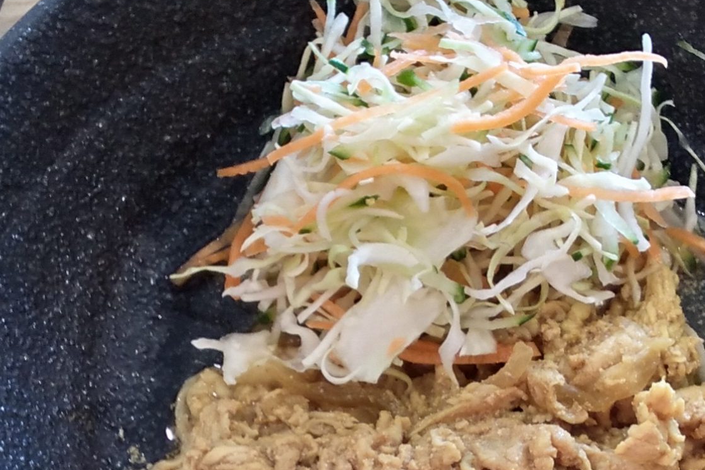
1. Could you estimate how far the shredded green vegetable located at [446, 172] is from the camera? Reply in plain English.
It's about 32.0 centimeters away.
